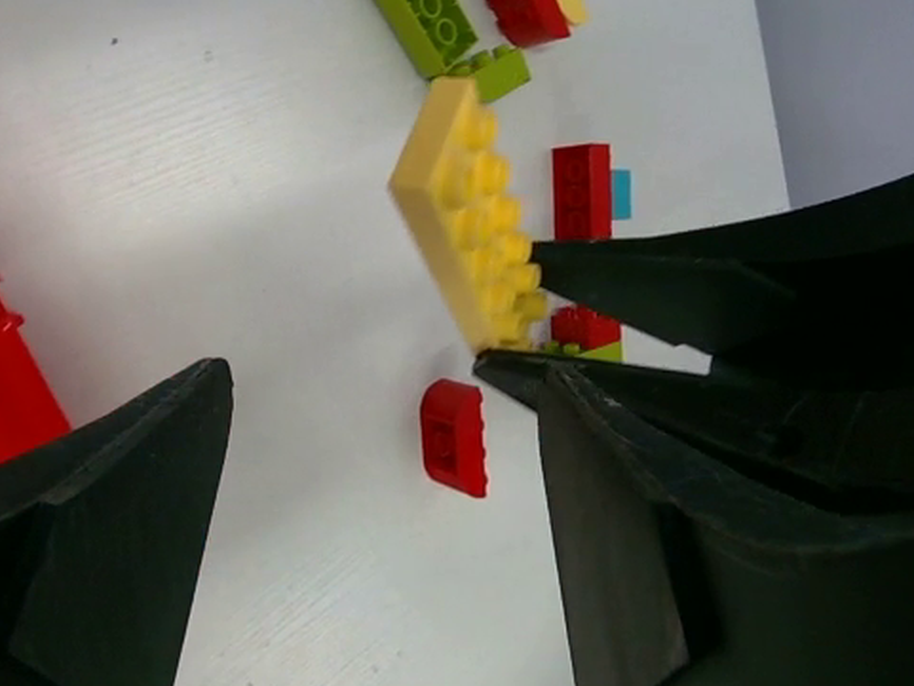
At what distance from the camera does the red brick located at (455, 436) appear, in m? ~0.397 m
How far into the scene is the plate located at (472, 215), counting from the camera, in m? ~0.166 m
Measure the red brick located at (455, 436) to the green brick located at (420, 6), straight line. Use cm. ~22.4 cm
